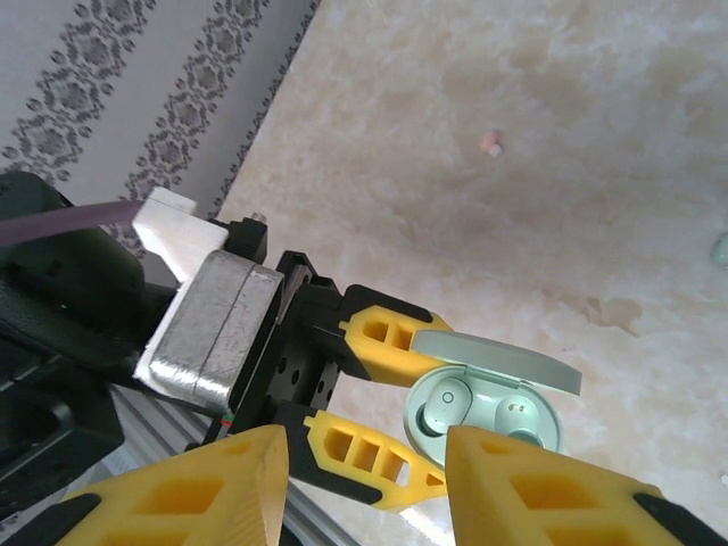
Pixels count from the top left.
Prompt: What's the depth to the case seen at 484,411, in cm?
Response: Estimated at 17 centimeters.

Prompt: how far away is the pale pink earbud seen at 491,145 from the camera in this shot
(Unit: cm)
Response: I'd say 44 centimeters.

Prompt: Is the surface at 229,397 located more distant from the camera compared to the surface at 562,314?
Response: No

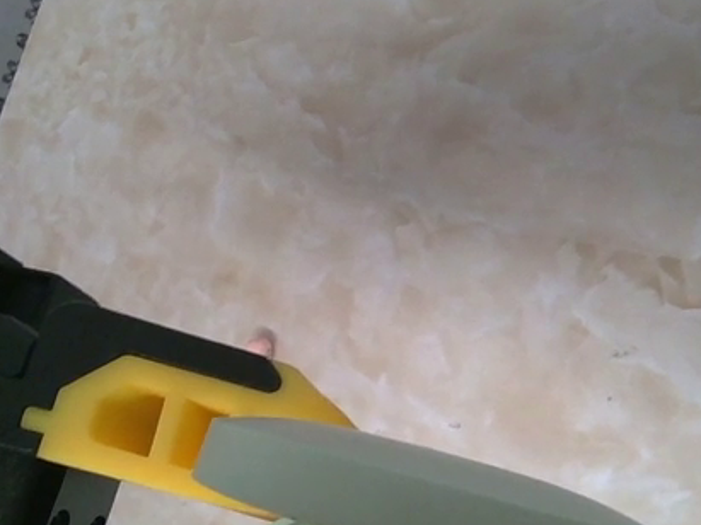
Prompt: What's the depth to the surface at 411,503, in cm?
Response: Estimated at 6 centimeters.

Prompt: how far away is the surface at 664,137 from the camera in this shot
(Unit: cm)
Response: I'd say 30 centimeters.

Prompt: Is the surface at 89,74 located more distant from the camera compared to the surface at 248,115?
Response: Yes

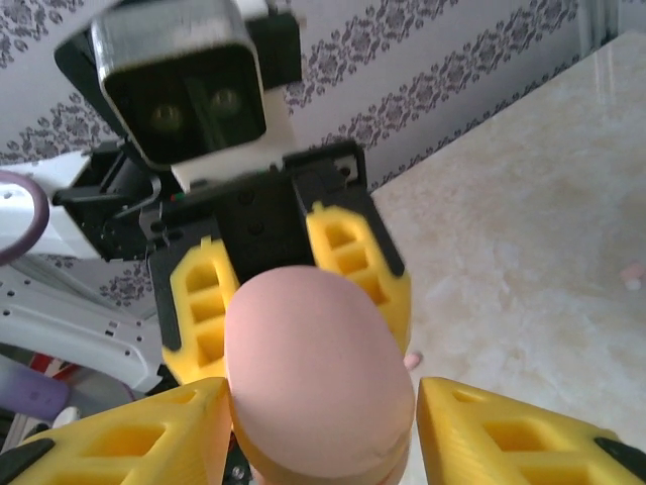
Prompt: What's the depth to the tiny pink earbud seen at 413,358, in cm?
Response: Estimated at 45 centimeters.

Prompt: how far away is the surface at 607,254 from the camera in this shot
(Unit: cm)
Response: I'd say 42 centimeters.

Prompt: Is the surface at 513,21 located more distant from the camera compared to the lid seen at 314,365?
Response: Yes

